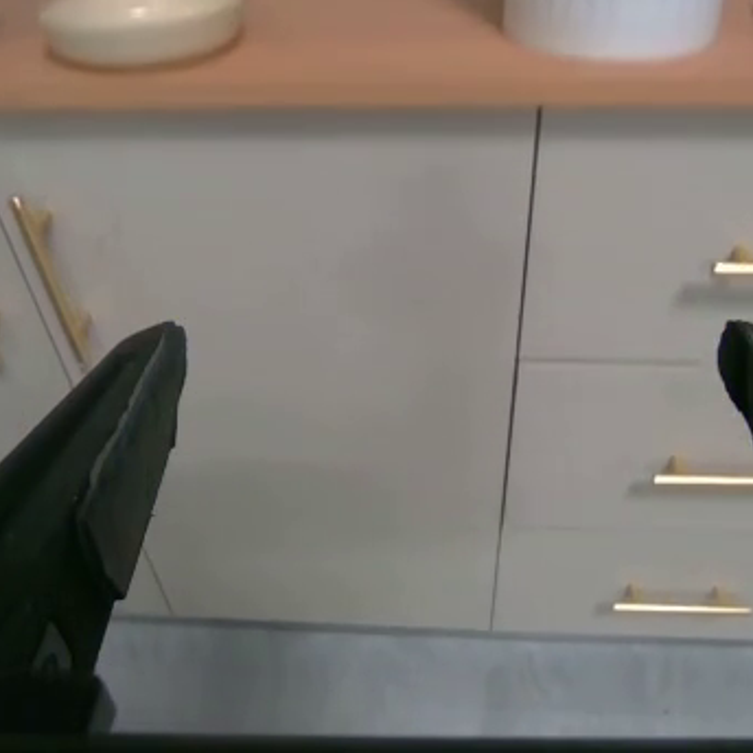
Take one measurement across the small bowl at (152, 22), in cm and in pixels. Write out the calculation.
Actual size ≈ 12.1 cm
Opposite edges: (40, 22), (239, 22)
Apparent size = 239 − 40 = 199 px
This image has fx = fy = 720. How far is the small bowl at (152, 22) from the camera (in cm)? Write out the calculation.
Distance = focal length × actual size ÷ apparent size = 720 × 12.1 ÷ 199 = 43.8 cm
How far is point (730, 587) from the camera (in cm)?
80.6
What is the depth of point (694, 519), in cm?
72.3
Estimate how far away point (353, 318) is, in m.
0.56
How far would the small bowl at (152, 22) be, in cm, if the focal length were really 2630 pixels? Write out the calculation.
Distance = focal length × actual size ÷ apparent size = 2630 × 12.1 ÷ 199 = 159.9 cm
